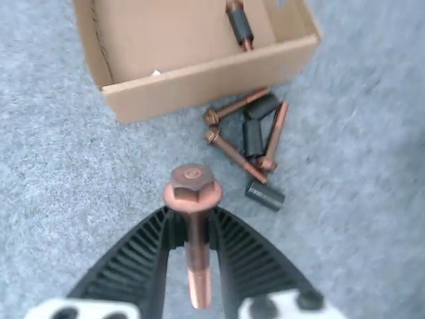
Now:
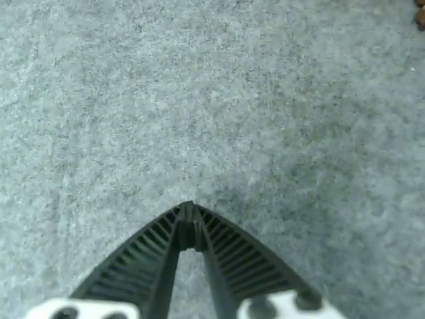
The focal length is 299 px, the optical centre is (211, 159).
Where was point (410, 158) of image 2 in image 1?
hidden
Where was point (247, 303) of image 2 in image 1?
on the gripper
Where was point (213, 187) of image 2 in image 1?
hidden
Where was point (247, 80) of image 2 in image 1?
[110, 202]
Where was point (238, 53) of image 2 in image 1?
[100, 183]
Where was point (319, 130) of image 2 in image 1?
hidden
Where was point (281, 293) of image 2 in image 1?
on the gripper
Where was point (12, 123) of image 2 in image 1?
out of view
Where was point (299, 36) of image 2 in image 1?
[139, 162]
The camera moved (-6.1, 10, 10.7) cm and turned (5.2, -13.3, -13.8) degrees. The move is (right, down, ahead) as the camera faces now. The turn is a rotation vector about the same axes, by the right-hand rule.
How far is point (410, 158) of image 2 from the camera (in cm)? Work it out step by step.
Same point in image 1: hidden, so can't triangulate
Depth: about 16.0 cm
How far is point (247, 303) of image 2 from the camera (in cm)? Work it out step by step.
Same point in image 1: it moves with the camera, so can't triangulate
Depth: about 7.5 cm
